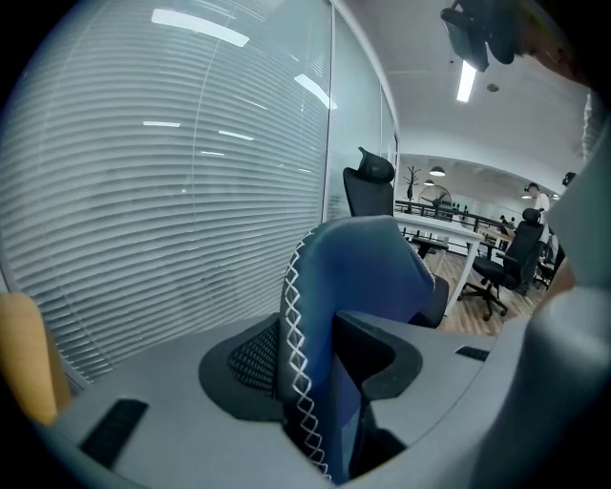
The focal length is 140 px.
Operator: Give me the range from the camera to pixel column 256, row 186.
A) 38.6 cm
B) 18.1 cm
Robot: A
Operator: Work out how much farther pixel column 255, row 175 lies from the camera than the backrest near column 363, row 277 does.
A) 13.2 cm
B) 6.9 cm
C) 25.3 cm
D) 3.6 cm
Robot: C
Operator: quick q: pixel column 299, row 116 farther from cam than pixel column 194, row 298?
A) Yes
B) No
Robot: A
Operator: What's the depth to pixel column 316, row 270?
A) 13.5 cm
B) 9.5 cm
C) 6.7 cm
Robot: B
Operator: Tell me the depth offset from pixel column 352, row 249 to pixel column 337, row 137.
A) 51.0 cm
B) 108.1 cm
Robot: A
